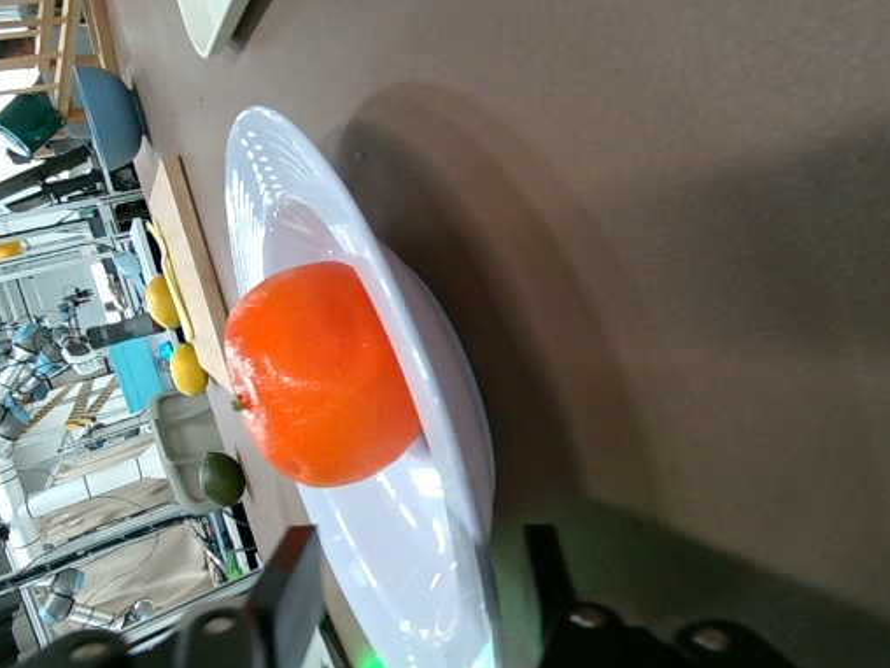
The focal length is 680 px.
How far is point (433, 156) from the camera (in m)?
0.19
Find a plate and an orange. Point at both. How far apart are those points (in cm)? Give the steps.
Plate: at (277, 221), depth ≈ 24.8 cm
Orange: at (323, 376), depth ≈ 19.3 cm
Difference across the image ≈ 5.8 cm
Depth difference = 24.8 − 19.3 = 5.5 cm
Straight-line distance = √(difference across the image² + depth difference²) = √(5.8² + 5.5²) = 8.0 cm
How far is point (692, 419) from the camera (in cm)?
12.8
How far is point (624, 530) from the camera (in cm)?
15.9
